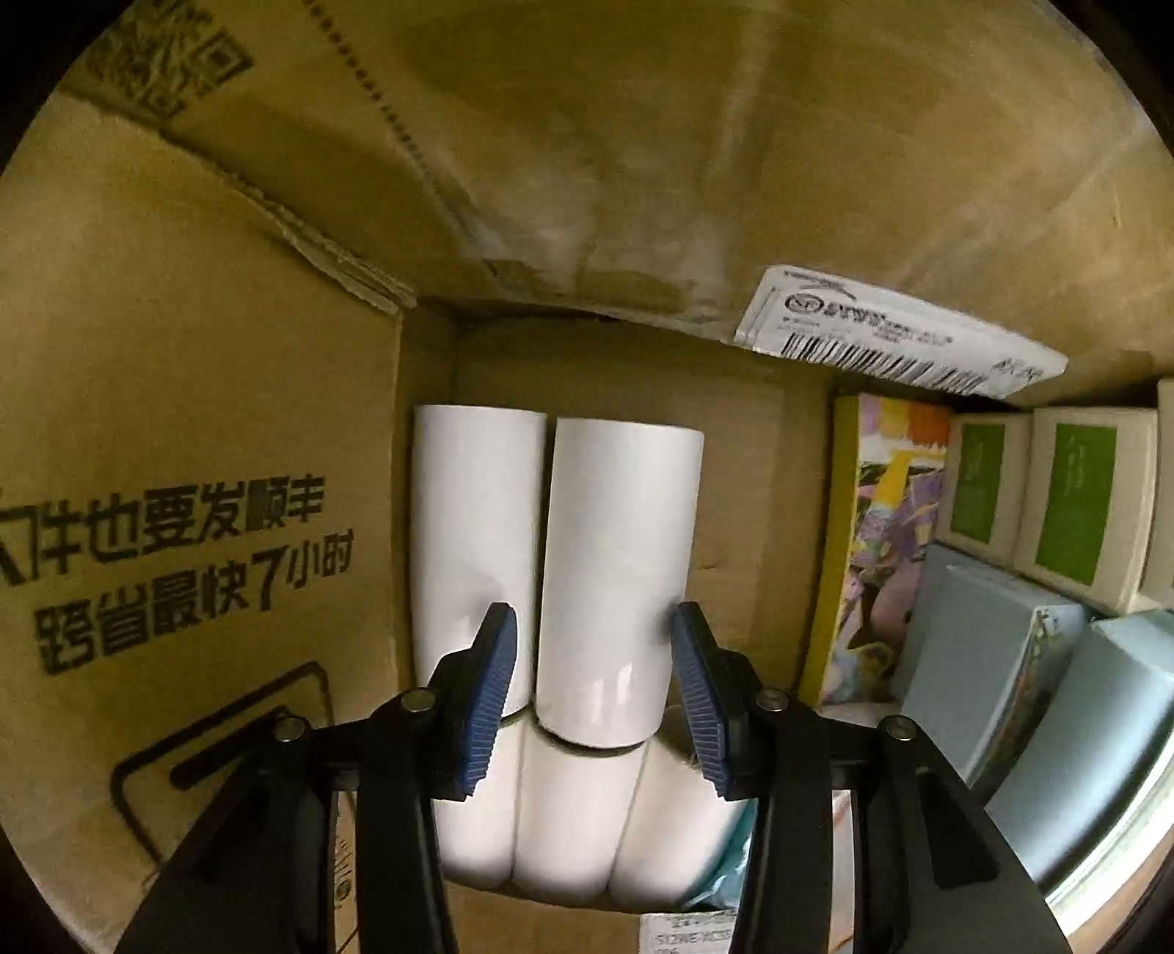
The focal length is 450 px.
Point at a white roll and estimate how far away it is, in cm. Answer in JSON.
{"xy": [625, 485], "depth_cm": 11.8}
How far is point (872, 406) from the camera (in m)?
0.13
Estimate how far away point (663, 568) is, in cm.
12.3
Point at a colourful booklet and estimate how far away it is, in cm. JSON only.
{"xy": [886, 442], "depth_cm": 13.4}
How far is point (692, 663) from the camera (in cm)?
9.6
